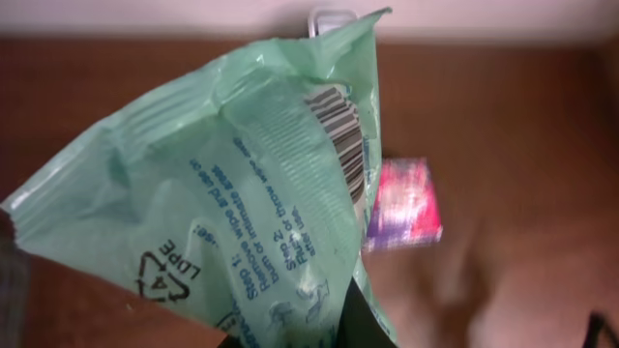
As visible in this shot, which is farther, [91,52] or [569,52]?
[569,52]

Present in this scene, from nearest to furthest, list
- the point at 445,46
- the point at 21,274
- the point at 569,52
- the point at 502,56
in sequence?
the point at 21,274 < the point at 445,46 < the point at 502,56 < the point at 569,52

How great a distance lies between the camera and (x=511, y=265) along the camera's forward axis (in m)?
0.625

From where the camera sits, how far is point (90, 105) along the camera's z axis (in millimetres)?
452

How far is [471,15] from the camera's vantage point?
58.2cm

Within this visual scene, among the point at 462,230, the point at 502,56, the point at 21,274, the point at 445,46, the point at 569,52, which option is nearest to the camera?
the point at 21,274

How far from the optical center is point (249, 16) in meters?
0.474

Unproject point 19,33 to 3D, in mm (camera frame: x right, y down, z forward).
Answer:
(-401, -195, 429)

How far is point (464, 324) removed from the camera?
559 millimetres

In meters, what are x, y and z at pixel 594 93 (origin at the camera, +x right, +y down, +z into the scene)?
(0.795, -0.229, 0.871)

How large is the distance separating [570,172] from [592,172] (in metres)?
0.084

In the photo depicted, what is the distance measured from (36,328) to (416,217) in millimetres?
531

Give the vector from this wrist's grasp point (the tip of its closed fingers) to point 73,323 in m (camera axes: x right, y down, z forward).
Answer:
(-0.293, 0.150, 0.289)

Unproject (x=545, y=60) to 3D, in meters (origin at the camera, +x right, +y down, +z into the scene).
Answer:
(0.633, -0.309, 0.837)

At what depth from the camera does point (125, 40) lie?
47.8 centimetres

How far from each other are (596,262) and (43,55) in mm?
1129

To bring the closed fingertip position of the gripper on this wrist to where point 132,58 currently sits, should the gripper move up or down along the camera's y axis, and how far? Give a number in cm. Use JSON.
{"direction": "up", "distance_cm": 21.6}

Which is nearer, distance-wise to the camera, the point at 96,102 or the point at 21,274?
the point at 21,274

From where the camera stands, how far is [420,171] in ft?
1.783

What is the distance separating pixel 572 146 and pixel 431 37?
19.08 inches

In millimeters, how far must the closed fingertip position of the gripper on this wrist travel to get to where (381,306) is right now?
473

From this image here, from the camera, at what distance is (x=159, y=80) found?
19.36 inches

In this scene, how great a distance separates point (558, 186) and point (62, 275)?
3.157 ft

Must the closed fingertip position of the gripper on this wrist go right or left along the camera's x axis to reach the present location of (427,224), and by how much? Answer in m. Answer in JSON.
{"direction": "right", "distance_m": 0.195}

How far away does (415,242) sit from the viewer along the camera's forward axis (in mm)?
567

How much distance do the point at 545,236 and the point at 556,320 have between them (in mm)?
168

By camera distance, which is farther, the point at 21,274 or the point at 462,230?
the point at 462,230
